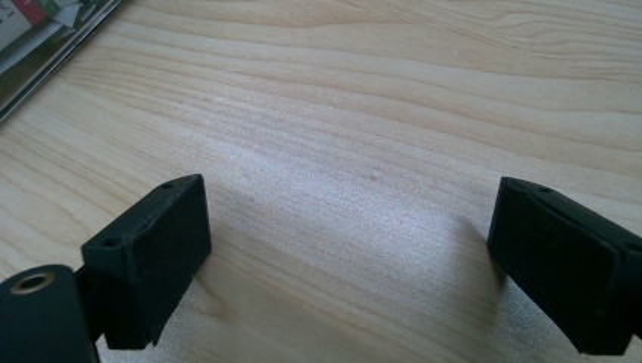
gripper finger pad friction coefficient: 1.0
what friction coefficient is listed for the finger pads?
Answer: The finger pads' friction coefficient is listed as 1.0.
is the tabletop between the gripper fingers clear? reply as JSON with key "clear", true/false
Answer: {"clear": true}
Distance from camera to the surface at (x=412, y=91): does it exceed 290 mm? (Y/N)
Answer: N
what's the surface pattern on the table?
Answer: light wood grain
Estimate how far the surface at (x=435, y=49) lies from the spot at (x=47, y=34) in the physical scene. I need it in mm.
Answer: Around 159 mm
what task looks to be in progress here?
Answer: No clear task is visible; the open gripper is just over a bare patch of table.
